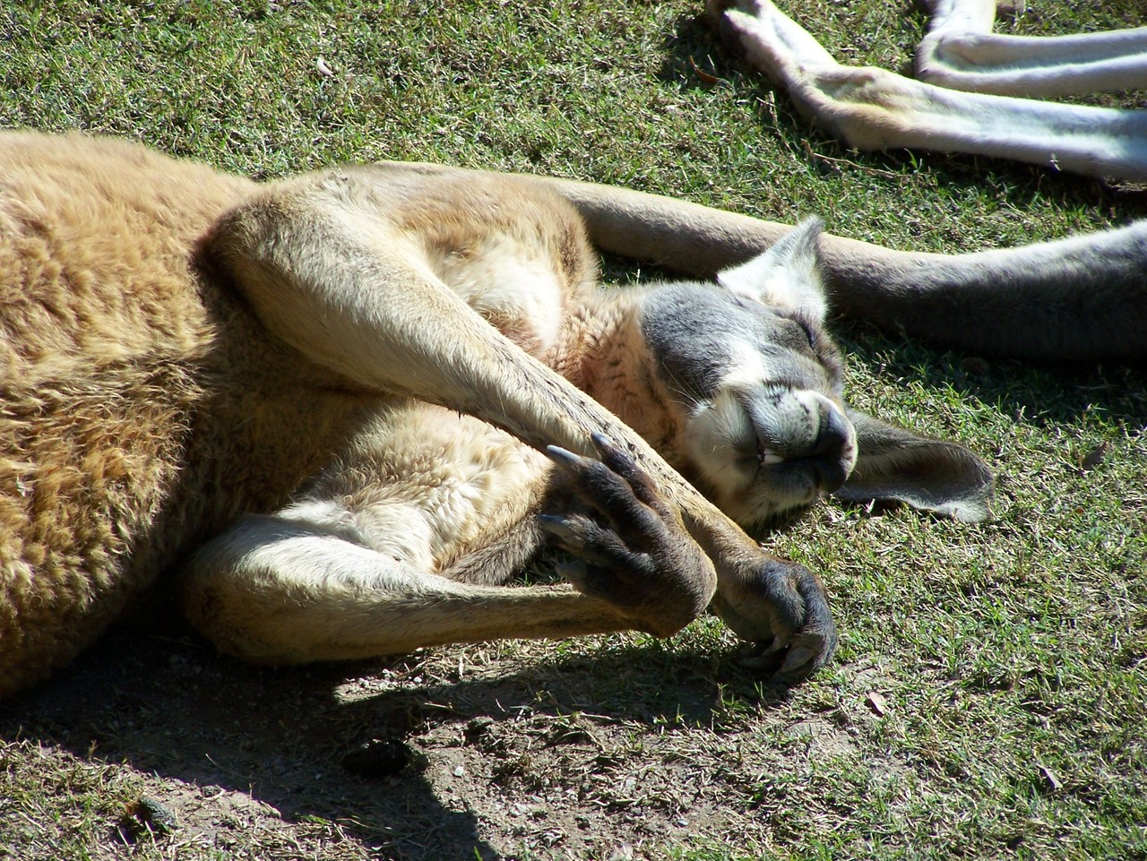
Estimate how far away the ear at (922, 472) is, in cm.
712.0
